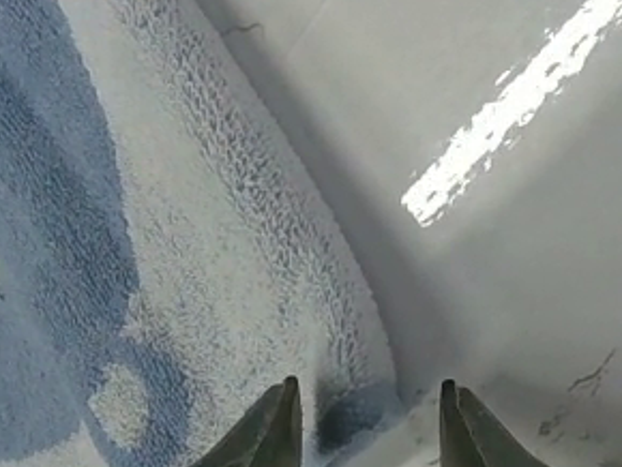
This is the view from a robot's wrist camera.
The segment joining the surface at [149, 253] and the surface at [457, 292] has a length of 77 mm.
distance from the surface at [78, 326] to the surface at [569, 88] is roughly 139 mm
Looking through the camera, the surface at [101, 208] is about 204 mm away.
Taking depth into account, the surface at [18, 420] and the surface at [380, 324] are 143 mm apart.
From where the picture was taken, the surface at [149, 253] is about 195 mm away.
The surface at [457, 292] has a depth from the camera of 151 mm.
